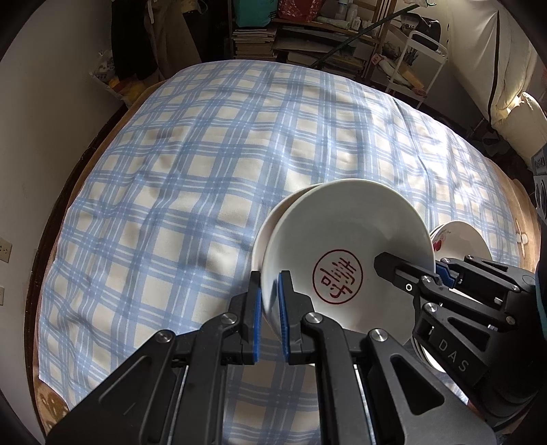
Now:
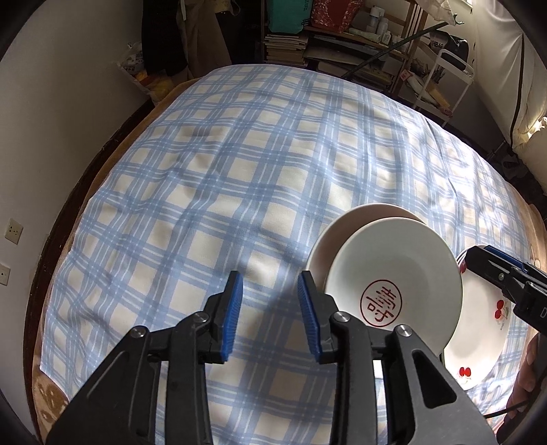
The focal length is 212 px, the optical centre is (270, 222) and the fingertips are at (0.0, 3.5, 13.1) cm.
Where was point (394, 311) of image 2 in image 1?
[353, 286]
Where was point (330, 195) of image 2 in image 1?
[287, 181]
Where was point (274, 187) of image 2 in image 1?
[230, 179]
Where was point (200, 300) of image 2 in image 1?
[168, 293]
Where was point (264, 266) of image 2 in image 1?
[223, 256]
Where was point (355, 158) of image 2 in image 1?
[314, 143]
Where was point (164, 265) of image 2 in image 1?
[135, 262]
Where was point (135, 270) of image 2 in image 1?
[110, 270]
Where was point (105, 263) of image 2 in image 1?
[85, 267]
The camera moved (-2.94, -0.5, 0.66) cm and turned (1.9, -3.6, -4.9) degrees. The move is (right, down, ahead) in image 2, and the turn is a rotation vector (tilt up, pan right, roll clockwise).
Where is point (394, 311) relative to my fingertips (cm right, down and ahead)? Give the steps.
Match in image 1: (353, 286)
Lens distortion: too large to triangulate
Depth ≈ 14.3 cm
Right of the camera ≈ 10.3 cm
Down from the camera ≈ 7.4 cm
Offset = (right, down, depth) - fingertips = (10.3, 7.4, 14.3) - (0.0, 3.5, 13.1) = (10.3, 3.9, 1.2) cm
If I closed now, would that point be between the fingertips? no
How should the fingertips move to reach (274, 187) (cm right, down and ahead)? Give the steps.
Match in image 1: (230, 179)
Lens distortion: small
With the camera's turn undone = (230, 179) rotated by (-1.9, 3.6, 4.9) degrees = (247, 184)
Disparity in x = 247 - 274 = -27 px
Pixels from centre = 247 - 270 = -23 px
Depth = (focal length · move right - pixels from centre · move ahead) / disparity = (212 · (-2.94) - (-23) · 0.66) / (-27) = (-623.28 - (-15.18)) / (-27) = -608.1 / (-27) = 22.5 cm
Right of the camera = (x - centre x) · depth / focal length = (274 - 270) · 22.5 / 212 = 0.4 cm
Down from the camera = (y - centre y) · depth / focal length = (187 - 222) · 22.5 / 212 = -3.7 cm
Offset = (right, down, depth) - fingertips = (0.4, -3.7, 22.5) - (0.0, 3.5, 13.1) = (0.4, -7.2, 9.4) cm
If I closed now, would that point be between the fingertips? no
